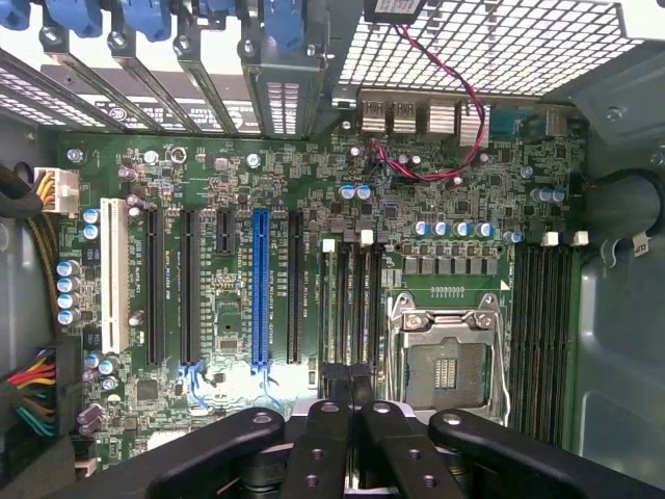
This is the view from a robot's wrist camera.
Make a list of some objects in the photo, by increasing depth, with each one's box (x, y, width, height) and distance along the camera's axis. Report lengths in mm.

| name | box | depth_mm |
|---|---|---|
| blue plastic clip | [264, 0, 40, 52] | 122 |
| multicolored cable bundle | [7, 351, 49, 86] | 205 |
| white PCI slot | [100, 199, 29, 154] | 221 |
| silver capacitor | [117, 166, 21, 16] | 224 |
| black PCIe slot | [143, 209, 22, 156] | 228 |
| black PCIe slot | [180, 210, 21, 155] | 231 |
| black RAM slot | [216, 208, 20, 47] | 233 |
| silver capacitor | [77, 403, 26, 22] | 235 |
| blue PCIe slot | [251, 209, 19, 161] | 237 |
| black PCIe slot | [287, 211, 17, 153] | 241 |
| green motherboard | [57, 123, 529, 345] | 244 |
| black PCIe slot | [368, 243, 16, 124] | 247 |
| black PCIe slot | [335, 243, 15, 121] | 249 |
| black PCIe slot | [350, 244, 17, 120] | 252 |

